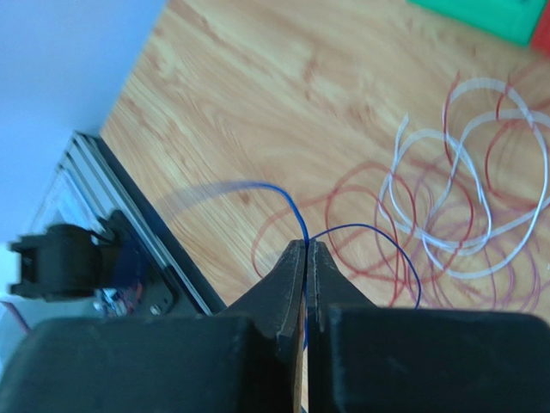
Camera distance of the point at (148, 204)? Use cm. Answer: 56.7 centimeters
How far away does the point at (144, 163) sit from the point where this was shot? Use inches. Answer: 22.9 inches
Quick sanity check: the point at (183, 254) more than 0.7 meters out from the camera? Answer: nope
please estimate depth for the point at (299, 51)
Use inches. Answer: 16.9 inches
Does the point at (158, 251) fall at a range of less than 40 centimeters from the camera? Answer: nope
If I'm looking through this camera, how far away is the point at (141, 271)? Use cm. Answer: 53.9 centimeters
